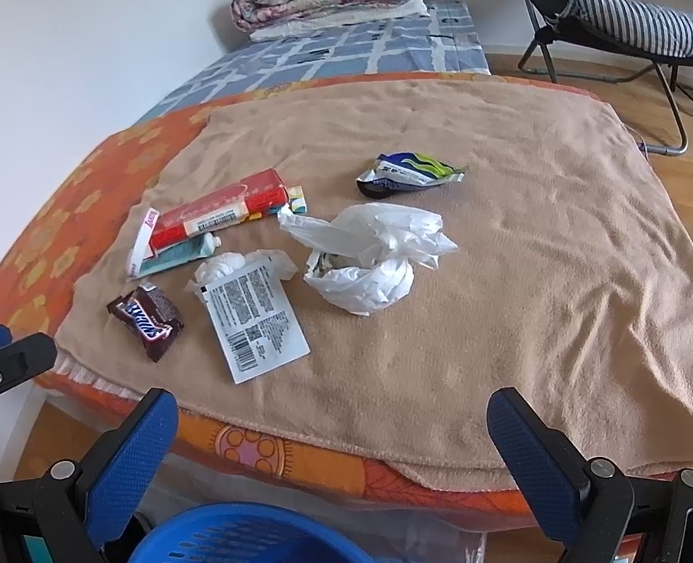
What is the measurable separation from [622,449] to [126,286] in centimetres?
45.3

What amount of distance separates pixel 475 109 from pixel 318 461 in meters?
0.44

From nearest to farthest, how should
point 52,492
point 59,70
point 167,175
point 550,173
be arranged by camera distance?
point 52,492 → point 550,173 → point 167,175 → point 59,70

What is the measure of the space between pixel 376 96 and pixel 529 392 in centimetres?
45.4

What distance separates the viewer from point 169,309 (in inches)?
11.51

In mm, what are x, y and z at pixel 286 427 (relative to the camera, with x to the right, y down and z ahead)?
(-39, 96, 225)

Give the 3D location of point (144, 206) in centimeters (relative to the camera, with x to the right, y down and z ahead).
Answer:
(-27.1, -10.2, 43.4)

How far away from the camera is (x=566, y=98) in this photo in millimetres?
427

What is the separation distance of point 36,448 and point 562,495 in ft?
3.33

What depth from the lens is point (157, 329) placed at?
276mm

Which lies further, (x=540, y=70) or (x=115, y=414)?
(x=540, y=70)

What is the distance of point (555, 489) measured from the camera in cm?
6.4

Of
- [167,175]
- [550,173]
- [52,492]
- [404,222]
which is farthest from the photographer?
[167,175]

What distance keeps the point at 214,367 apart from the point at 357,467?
0.429 ft

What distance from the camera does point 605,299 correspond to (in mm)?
223

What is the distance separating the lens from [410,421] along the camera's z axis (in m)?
0.21

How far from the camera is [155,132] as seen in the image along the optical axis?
689 mm

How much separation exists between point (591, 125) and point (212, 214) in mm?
476

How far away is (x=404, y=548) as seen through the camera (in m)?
0.39

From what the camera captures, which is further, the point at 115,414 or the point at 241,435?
the point at 115,414

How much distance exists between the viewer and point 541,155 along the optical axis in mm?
342

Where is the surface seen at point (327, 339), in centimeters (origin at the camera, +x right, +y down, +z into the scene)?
(-1.3, 4.0, 25.4)

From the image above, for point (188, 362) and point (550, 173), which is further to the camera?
point (550, 173)
